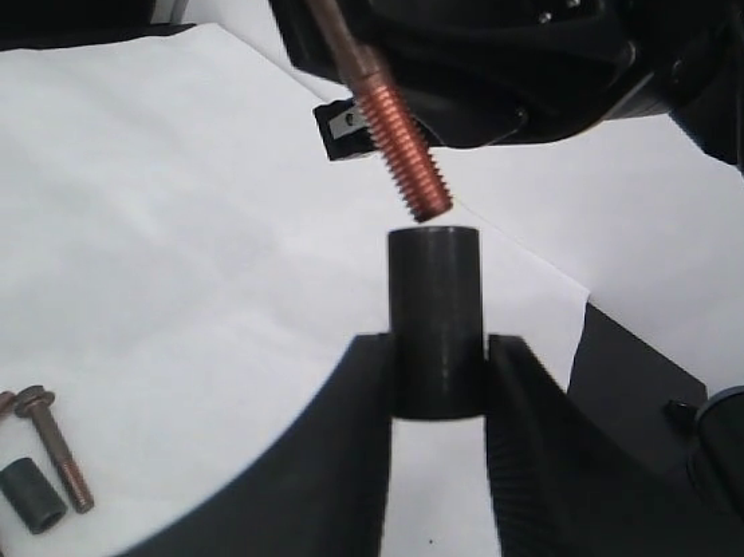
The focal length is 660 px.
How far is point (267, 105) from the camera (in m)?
0.78
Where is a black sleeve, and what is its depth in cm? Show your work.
Position in the image: (436, 317)
Endpoints: (432, 226), (439, 419)
Size in pixels = √((439 - 432)² + (419 - 226)²) = 193 px
True size ≈ 3.4 cm
Distance = focal length × true size / size in pixels = 660 × 3.4 / 193 = 11.6 cm
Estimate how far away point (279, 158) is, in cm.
70.2
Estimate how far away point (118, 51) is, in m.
0.70
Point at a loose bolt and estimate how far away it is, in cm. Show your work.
Position in the image: (54, 441)
Endpoints: (26, 388), (87, 510)
Size in pixels = √((87 - 26)² + (510 - 388)²) = 136 px
True size ≈ 7.6 cm
Distance = focal length × true size / size in pixels = 660 × 7.6 / 136 = 36.9 cm
